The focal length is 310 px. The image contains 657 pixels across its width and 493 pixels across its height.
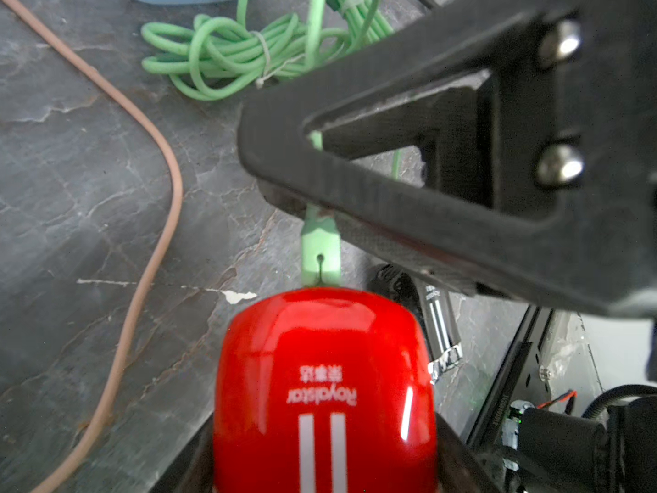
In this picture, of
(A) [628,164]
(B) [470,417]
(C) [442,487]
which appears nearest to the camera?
(A) [628,164]

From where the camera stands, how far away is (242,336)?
0.235 ft

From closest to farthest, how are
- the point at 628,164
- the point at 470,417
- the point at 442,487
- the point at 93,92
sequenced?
the point at 628,164
the point at 442,487
the point at 93,92
the point at 470,417

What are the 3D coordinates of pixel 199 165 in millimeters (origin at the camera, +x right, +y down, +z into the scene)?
(-58, -34, 139)

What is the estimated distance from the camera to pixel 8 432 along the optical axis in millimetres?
91

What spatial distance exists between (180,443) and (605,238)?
5.66 inches

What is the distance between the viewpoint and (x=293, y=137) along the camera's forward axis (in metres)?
0.07

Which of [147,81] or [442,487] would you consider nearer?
[442,487]

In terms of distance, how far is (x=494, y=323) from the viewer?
303mm

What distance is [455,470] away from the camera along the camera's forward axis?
0.07 meters

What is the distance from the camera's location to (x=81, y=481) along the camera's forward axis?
0.10 metres

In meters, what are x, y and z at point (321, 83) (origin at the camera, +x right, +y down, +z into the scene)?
(-0.001, -0.033, 0.066)

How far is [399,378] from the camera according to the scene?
6.8 centimetres

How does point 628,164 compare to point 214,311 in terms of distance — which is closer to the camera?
point 628,164

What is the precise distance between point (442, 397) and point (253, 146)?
232 millimetres

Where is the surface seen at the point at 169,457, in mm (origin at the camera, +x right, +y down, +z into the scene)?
(-61, 75, 116)

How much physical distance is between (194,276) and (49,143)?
6.5cm

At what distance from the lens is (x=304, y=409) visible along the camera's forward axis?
0.211ft

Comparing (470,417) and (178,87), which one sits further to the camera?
(470,417)

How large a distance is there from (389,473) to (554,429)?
0.27 m

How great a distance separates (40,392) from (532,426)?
1.053 ft

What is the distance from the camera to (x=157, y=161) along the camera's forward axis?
0.13m

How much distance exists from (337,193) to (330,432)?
0.152 ft
